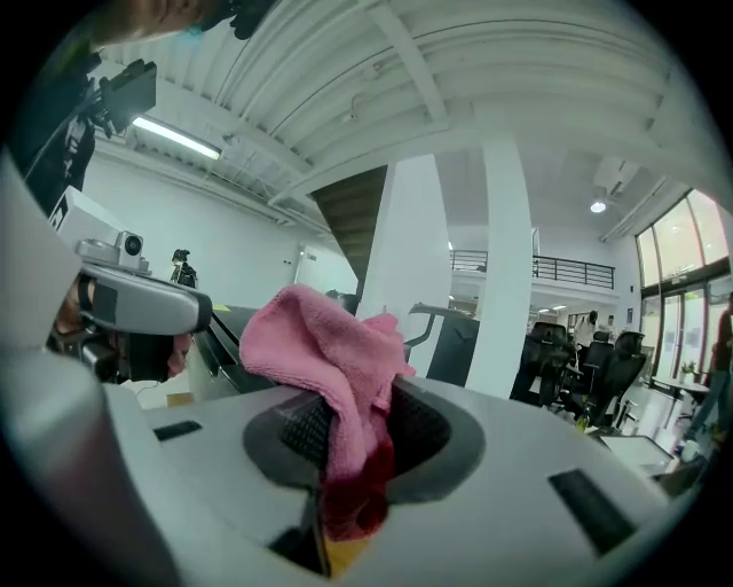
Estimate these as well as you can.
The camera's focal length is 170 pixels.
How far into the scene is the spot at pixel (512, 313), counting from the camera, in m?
Around 0.64 m.

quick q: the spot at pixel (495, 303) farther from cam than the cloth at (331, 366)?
yes

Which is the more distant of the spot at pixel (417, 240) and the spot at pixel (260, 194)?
The more distant is the spot at pixel (260, 194).

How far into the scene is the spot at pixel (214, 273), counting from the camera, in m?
It's roughly 2.54 m from the lens.

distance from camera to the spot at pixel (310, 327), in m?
I'd estimate 0.10 m.

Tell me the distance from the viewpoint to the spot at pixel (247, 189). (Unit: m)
2.60 m from the camera.

